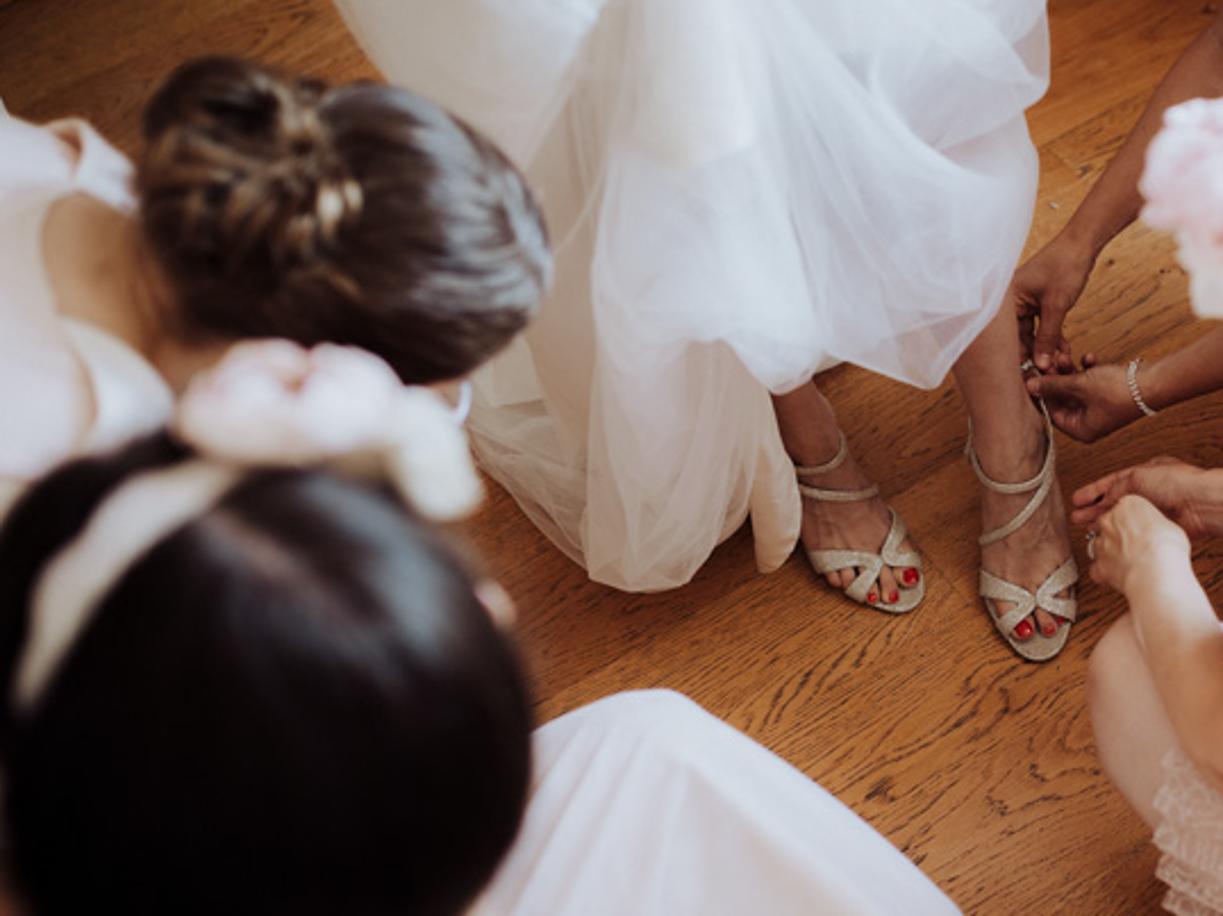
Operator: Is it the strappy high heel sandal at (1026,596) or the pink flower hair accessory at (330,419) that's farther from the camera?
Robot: The strappy high heel sandal
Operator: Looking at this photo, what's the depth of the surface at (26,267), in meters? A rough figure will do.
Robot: Approx. 1.3 m
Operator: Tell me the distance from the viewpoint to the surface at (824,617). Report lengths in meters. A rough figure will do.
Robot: Approx. 2.0 m
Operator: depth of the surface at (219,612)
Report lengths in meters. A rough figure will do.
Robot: Approx. 1.0 m
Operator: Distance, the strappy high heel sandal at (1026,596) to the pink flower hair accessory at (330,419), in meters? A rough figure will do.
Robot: Approx. 0.9 m
